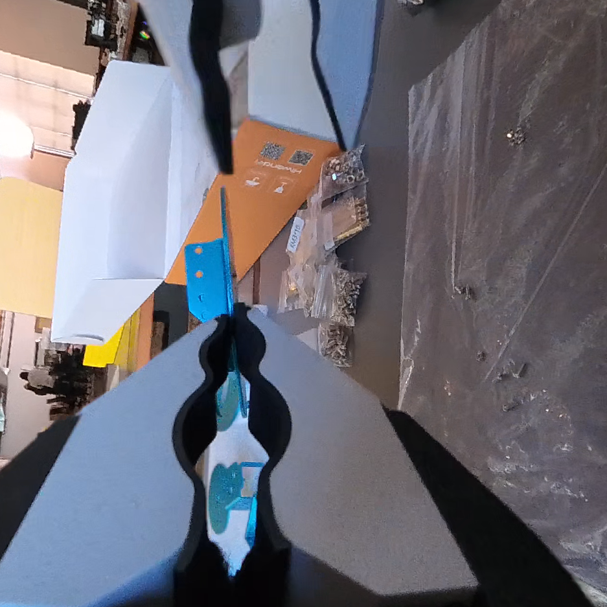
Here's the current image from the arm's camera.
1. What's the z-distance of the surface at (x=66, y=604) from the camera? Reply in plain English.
Roughly 57 mm from the viewpoint.
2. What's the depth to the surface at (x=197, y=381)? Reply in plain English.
Approximately 101 mm.
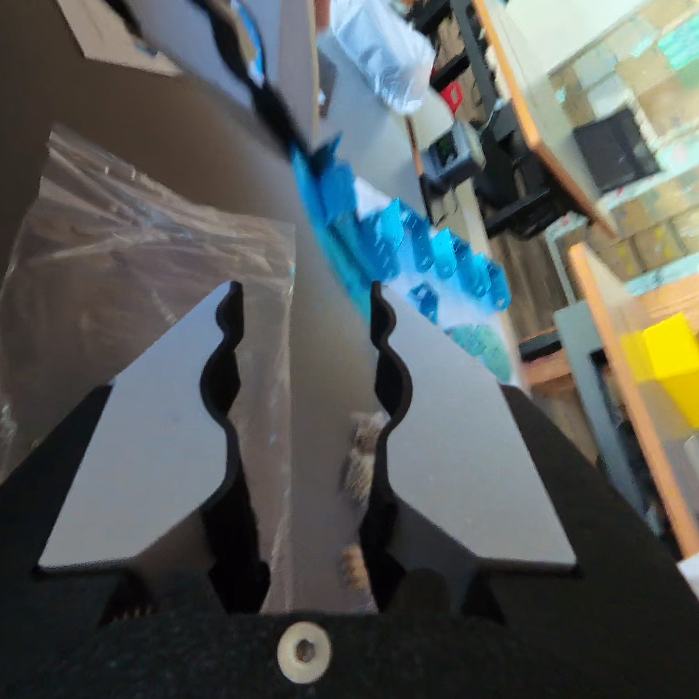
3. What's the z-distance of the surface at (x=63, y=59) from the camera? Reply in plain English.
Roughly 279 mm from the viewpoint.
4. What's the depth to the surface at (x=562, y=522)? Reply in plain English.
Approximately 71 mm.
